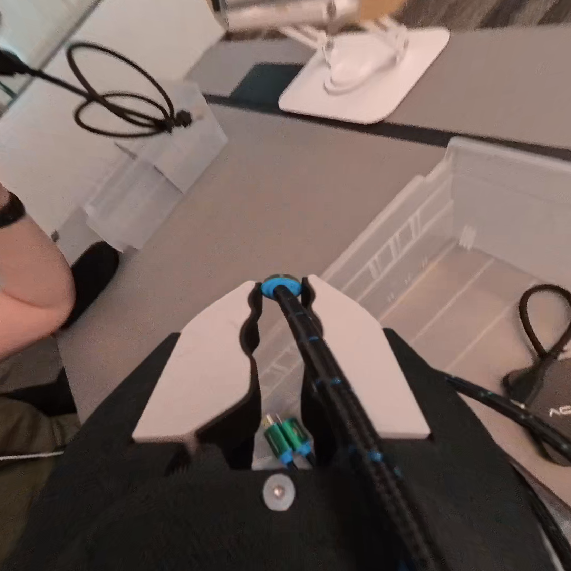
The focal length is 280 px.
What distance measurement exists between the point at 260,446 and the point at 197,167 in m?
0.475

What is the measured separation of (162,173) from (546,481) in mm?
578

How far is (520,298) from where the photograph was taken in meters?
0.223

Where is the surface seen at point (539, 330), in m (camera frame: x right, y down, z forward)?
(0.194, 0.035, 0.214)

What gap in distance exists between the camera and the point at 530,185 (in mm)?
183

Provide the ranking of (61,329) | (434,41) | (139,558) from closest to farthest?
(139,558), (434,41), (61,329)

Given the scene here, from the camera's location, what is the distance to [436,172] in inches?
8.19

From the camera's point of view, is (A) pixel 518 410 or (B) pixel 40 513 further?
(A) pixel 518 410

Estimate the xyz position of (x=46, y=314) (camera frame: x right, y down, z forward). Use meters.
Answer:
(-0.415, 0.051, 0.476)

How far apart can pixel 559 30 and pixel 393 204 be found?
0.334 meters

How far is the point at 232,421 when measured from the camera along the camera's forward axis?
68mm

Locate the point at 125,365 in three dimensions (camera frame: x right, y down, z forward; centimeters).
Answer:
(-24.0, 12.0, 40.8)

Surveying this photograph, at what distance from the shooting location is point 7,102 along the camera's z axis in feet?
6.763

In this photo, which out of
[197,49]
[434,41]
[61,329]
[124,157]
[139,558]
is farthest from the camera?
[197,49]

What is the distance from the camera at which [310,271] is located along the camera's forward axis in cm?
33.3

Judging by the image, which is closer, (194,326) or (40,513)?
(40,513)

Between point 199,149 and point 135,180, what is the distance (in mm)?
125

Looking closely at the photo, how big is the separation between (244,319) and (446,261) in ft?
0.785

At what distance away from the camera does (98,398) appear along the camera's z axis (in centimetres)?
40.5

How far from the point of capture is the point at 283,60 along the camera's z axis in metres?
0.568

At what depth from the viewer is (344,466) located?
0.181ft

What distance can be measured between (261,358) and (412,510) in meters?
0.164

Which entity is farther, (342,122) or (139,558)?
(342,122)
